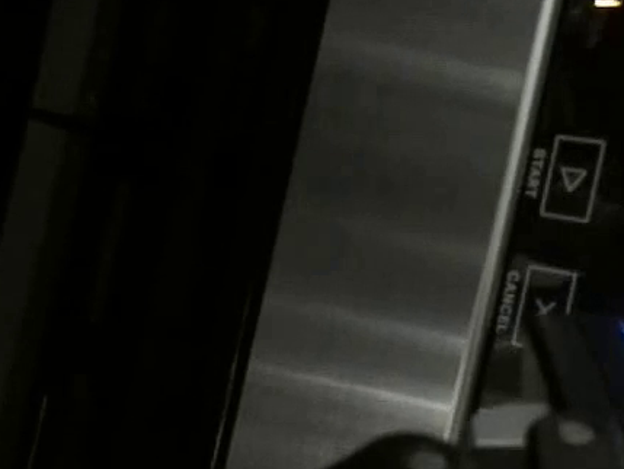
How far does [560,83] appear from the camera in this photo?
24.8cm

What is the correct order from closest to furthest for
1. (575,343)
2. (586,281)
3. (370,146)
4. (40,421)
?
(575,343)
(586,281)
(370,146)
(40,421)

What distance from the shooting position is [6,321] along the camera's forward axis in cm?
32.5

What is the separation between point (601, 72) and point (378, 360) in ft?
0.285

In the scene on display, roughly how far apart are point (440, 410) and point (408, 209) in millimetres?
50

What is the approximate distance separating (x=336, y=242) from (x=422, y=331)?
3.3 centimetres

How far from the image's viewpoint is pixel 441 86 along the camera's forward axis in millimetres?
263

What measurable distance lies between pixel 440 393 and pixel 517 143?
62 millimetres

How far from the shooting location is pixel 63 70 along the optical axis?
32.6 centimetres

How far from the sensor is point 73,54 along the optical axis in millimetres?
327

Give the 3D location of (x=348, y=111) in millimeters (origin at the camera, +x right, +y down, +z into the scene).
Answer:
(10, -32, 276)

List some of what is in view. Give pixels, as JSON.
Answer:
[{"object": "CANCEL button", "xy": [549, 296]}]

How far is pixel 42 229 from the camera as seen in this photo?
1.074ft

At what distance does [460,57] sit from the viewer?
262 millimetres

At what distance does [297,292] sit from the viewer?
0.276 metres

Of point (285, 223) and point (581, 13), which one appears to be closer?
point (581, 13)

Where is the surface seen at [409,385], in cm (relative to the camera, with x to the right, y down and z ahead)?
(2.4, 3.7, 25.8)
